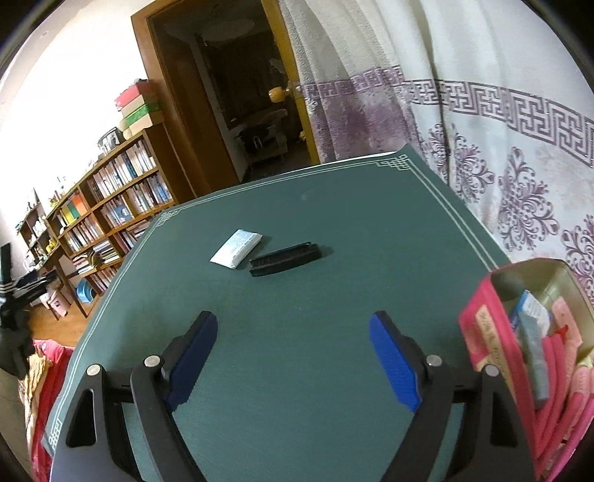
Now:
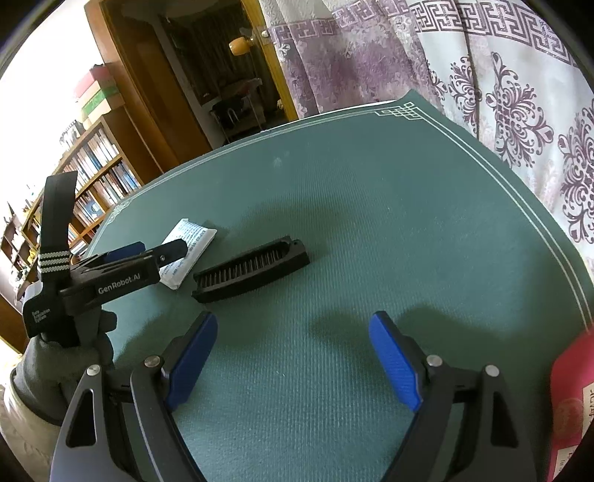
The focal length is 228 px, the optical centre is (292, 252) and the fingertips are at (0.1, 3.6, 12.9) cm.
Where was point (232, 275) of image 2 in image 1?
[273, 260]
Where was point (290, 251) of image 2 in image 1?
[309, 249]
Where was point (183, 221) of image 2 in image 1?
[240, 230]
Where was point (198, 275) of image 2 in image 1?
[252, 260]
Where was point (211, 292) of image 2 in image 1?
[260, 269]
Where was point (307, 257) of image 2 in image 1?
[320, 254]
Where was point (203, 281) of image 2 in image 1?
[255, 262]
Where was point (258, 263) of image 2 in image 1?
[290, 255]
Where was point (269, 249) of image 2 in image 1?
[297, 248]
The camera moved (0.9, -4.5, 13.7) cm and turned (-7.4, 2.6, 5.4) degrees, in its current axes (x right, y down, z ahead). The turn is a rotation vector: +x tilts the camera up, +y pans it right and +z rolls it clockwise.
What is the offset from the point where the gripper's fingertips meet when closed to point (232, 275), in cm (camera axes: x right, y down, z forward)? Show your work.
In image 1: (273, 260)
Lens distortion: small
Corrected for the turn = (273, 260) rotated by (7.4, -2.6, -5.4) degrees = (262, 233)
Disparity in y = 233 - 275 = -42 px
Pixels from centre = 233 - 252 = -19 px
Depth = (focal length * move down - pixels from centre * move ahead) / disparity = (228 * (-4.5) - (-19) * 13.7) / (-42) = (-1026 - (-260.3)) / (-42) = -765.7 / (-42) = 18.2 cm
Right of the camera: about -5.0 cm
Down from the camera: about 1.9 cm
Offset = (right, down, depth) - fingertips = (-5.0, 1.9, 18.2) - (0.1, 3.6, 12.9) = (-5.1, -1.7, 5.3) cm
Between the fingers? no
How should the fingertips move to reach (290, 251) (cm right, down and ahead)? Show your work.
In image 1: (309, 249)
Lens distortion: small
Corrected for the turn = (309, 249) rotated by (7.4, -2.6, -5.4) degrees = (297, 218)
Disparity in y = 218 - 251 = -33 px
Pixels from centre = 218 - 252 = -34 px
Depth = (focal length * move down - pixels from centre * move ahead) / disparity = (228 * (-4.5) - (-34) * 13.7) / (-33) = (-1026 - (-465.8)) / (-33) = -560.2 / (-33) = 17.0 cm
Right of the camera = (x - centre x) * depth / focal length = (290 - 292) * 17.0 / 228 = -0.1 cm
Down from the camera = (y - centre y) * depth / focal length = (251 - 252) * 17.0 / 228 = -0.1 cm
Offset = (right, down, depth) - fingertips = (-0.1, -0.1, 17.0) - (0.1, 3.6, 12.9) = (-0.2, -3.7, 4.1) cm
Between the fingers? no
